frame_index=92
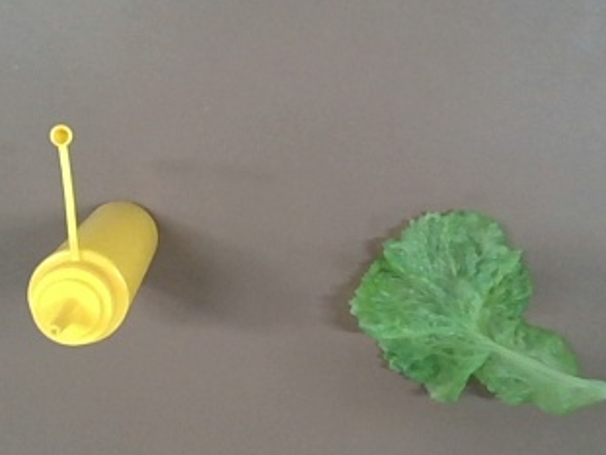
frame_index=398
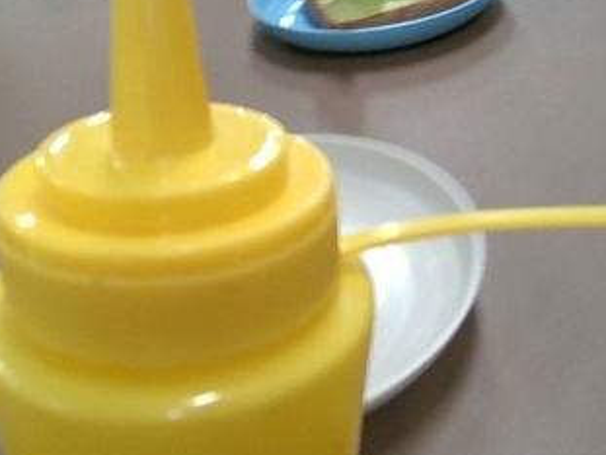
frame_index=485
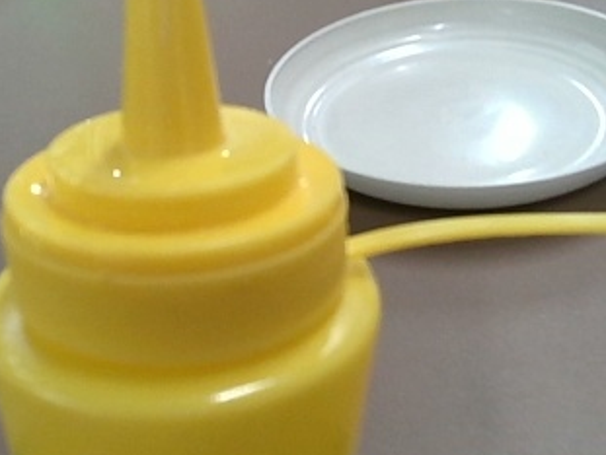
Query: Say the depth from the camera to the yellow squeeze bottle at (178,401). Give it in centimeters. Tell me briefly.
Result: It's about 7.3 cm away.
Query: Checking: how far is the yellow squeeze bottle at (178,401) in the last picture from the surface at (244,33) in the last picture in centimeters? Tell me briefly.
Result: Roughly 46.5 cm.
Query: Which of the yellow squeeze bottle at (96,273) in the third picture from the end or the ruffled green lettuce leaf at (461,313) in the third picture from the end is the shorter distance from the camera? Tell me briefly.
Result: That's the yellow squeeze bottle.
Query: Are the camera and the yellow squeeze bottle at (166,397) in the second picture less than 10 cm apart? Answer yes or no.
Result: Yes
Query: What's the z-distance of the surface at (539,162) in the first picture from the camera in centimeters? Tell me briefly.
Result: Looks like 48.8 cm.
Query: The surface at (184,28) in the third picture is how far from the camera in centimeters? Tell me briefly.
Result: It's 7.5 cm away.
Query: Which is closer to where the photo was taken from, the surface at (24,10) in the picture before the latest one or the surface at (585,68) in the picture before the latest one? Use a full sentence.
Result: The surface at (585,68) in the picture before the latest one is nearer the lens.
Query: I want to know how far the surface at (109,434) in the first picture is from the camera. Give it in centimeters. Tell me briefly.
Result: Estimated at 51.7 cm.
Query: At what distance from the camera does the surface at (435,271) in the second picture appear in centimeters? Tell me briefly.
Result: Maybe 33.1 cm.
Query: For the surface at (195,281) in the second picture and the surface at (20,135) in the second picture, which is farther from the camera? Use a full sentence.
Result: The surface at (20,135) in the second picture lies farther out.
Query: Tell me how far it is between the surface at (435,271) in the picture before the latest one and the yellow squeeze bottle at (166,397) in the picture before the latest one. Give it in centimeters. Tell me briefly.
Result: About 26.5 cm, straight-line.
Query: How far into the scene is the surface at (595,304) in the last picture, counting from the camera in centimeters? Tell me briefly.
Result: Roughly 28.4 cm.
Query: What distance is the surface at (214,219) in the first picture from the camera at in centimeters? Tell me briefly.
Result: Approximately 48.7 cm.
